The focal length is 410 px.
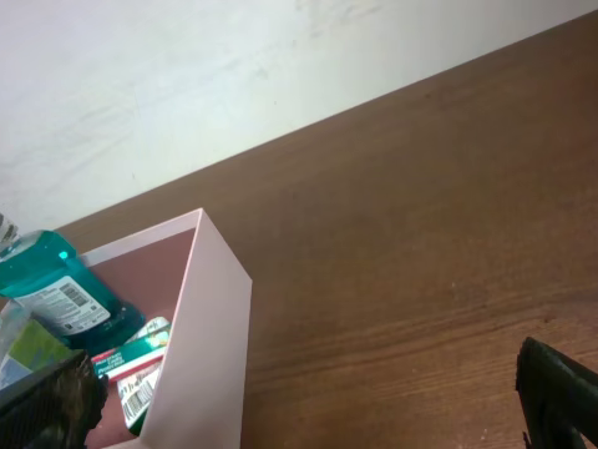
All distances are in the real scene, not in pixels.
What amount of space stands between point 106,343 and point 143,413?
0.12 m

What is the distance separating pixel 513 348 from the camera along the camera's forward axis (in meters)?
0.24

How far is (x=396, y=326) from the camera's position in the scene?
0.28 meters

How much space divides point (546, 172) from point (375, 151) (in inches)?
7.27

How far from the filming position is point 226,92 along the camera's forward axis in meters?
0.58

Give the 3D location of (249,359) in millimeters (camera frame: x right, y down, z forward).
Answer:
(-38, 105, 313)

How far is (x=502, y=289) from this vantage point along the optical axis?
10.80 inches

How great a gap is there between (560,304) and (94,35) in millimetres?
599

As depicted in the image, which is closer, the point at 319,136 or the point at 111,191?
the point at 319,136

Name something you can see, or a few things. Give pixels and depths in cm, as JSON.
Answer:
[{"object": "white wall", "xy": [206, 62], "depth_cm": 55.4}]

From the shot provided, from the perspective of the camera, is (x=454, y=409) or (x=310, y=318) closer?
(x=454, y=409)

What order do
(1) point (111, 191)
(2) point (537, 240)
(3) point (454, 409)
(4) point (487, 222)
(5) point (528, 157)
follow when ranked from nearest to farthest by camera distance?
(3) point (454, 409) < (2) point (537, 240) < (4) point (487, 222) < (5) point (528, 157) < (1) point (111, 191)

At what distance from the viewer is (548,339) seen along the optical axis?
0.24m

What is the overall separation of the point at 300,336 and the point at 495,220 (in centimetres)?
17.9

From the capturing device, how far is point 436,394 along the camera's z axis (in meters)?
0.24

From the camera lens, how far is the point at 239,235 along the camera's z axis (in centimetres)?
45.6

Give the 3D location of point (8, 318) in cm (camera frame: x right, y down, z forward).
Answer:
(-21.6, 7.0, 29.3)

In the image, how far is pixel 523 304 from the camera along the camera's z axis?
10.26 inches
